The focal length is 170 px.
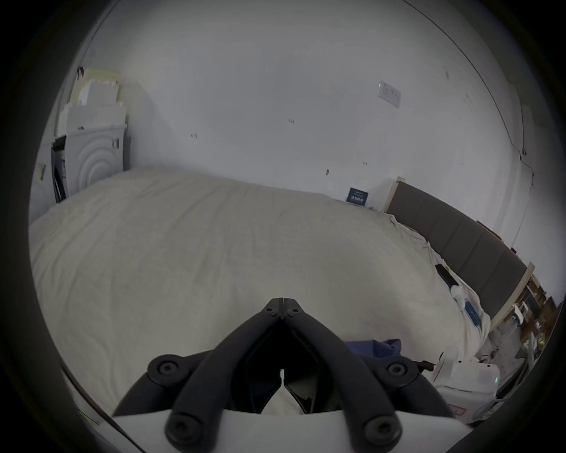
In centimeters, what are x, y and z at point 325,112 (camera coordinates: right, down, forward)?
(28.2, -77.5, 93.7)

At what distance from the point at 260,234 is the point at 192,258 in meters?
0.222

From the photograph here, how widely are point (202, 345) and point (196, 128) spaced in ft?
4.005

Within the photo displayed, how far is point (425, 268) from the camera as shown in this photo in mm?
549

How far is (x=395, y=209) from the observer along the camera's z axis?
1.103 m

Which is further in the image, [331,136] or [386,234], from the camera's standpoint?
[331,136]

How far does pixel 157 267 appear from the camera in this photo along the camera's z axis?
29.3 cm

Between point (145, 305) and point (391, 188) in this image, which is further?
point (391, 188)

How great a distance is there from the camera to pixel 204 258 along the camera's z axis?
361 millimetres

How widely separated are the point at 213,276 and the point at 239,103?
107.3cm

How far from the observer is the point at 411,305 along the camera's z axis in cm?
36.5

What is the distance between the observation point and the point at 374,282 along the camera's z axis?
1.417ft

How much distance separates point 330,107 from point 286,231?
95.3cm

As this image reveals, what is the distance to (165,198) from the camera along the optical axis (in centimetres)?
56.6

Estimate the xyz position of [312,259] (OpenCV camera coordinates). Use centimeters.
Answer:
(8.2, 9.3, 46.6)

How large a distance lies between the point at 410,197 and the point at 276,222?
1.017 metres

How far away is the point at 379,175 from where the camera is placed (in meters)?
1.168

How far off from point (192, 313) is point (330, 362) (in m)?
0.278

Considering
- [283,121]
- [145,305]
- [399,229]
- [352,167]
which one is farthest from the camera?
[352,167]

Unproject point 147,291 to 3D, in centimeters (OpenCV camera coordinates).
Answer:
(-26.1, 12.4, 23.7)

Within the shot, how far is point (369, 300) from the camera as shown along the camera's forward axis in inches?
14.44

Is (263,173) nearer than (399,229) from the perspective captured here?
No

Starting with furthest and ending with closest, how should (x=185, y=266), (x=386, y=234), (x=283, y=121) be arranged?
(x=283, y=121) > (x=386, y=234) > (x=185, y=266)
